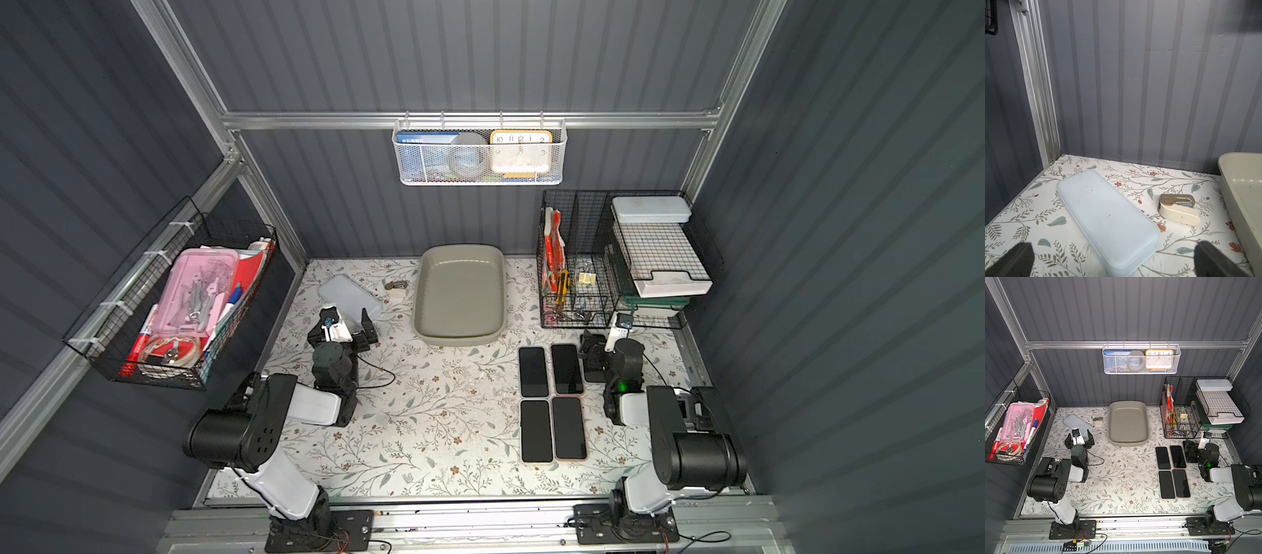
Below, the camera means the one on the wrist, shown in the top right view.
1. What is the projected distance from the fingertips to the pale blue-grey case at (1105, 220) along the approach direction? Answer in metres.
0.127
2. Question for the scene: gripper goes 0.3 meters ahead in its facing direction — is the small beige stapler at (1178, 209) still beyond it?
No
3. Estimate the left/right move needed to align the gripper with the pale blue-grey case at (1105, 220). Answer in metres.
0.008 left
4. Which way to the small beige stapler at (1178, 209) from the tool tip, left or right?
right
